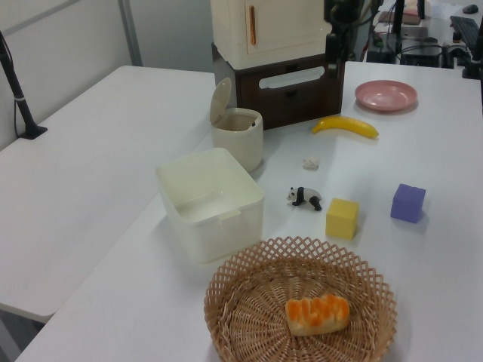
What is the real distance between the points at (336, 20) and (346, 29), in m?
0.058
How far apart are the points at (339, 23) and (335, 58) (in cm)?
7.2
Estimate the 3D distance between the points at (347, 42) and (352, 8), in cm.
11.8
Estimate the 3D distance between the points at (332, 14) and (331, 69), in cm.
11.3
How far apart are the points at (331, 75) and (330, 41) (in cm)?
8.3
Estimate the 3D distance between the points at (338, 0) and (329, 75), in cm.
15.5
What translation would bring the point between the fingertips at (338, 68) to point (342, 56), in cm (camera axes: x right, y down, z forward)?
1.4, -3.4, 2.4
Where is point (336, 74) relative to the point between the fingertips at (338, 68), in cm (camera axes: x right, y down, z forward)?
-1.2, 2.4, -4.3
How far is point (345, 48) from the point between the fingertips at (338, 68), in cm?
5.3
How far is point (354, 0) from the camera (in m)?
0.946
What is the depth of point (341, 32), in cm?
97.9
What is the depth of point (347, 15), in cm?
95.4
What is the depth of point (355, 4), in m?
0.949
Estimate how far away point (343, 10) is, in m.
0.946
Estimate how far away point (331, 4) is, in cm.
94.8
